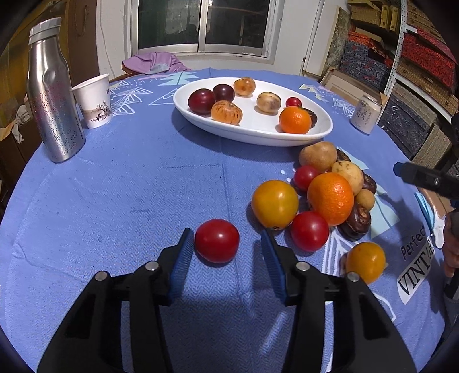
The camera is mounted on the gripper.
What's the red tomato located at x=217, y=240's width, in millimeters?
Close to 29 millimeters.
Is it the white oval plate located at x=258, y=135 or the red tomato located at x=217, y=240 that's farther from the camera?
My answer is the white oval plate.
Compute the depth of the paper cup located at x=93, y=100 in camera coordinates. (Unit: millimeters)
Maybe 195 millimeters.
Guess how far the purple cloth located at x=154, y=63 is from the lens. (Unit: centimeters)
Close to 78.0 centimeters.
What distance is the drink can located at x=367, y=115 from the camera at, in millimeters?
The camera is 292 millimeters from the drink can located at x=367, y=115.
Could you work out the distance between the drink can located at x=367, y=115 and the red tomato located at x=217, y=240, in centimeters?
My estimate is 43.9 centimeters.
